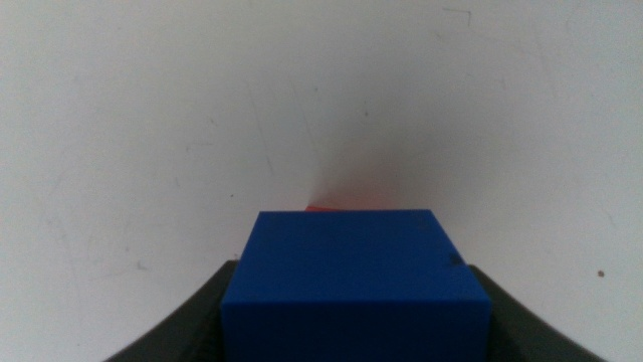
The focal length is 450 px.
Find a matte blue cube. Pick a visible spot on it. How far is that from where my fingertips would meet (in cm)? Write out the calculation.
Where the fingertips would meet: at (342, 305), depth ≈ 11.9 cm
Matte blue cube: at (356, 290), depth ≈ 11.2 cm
Forward = object depth - fingertip depth = 11.2 - 11.9 = -0.7 cm
Right of the fingertips ≈ 0.3 cm
Down from the fingertips ≈ -0.6 cm
Straight-line distance = sqrt(forward^2 + right^2 + down^2) = sqrt((-0.7)^2 + 0.3^2 + (-0.6)^2) = 1.0 cm
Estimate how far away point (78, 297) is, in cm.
23.6
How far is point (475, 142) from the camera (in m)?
0.243
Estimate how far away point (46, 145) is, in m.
0.235
